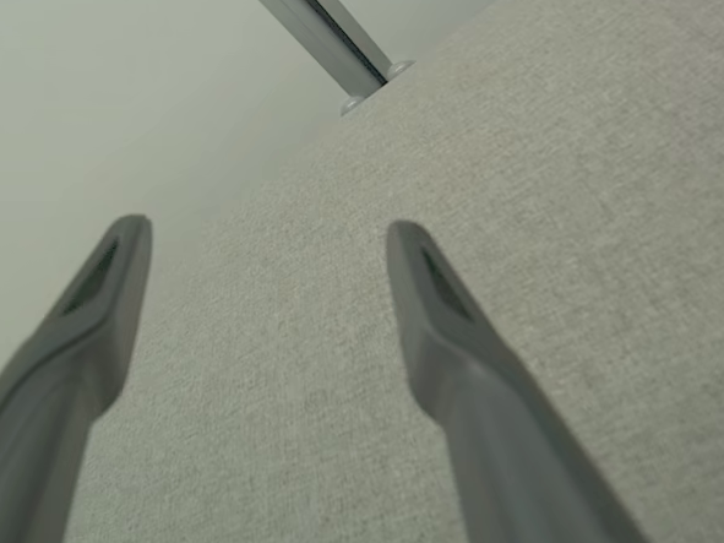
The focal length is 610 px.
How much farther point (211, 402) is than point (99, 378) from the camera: 214 mm.
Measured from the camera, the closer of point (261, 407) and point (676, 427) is point (676, 427).
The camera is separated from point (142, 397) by 342 mm.
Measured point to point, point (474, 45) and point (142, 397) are 286 mm apart.
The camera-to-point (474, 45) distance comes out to 360 mm.
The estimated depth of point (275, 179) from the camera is 428 mm.
